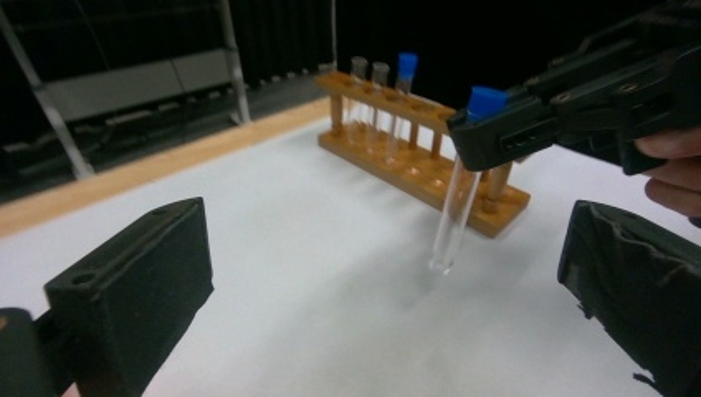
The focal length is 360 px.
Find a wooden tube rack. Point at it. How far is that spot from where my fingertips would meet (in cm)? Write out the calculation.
Where the fingertips would meet: pixel (383, 220), depth ≈ 11.2 cm
Wooden tube rack: pixel (419, 169), depth ≈ 38.1 cm
Ahead = object depth - fingertip depth = 38.1 - 11.2 = 26.9 cm
Right of the fingertips ≈ 6.3 cm
Down from the fingertips ≈ -3.8 cm
Straight-line distance = sqrt(ahead^2 + right^2 + down^2) = sqrt(26.9^2 + 6.3^2 + (-3.8)^2) = 27.9 cm
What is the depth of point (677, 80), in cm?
12.4
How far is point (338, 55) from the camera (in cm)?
152.5
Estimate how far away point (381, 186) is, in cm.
38.1
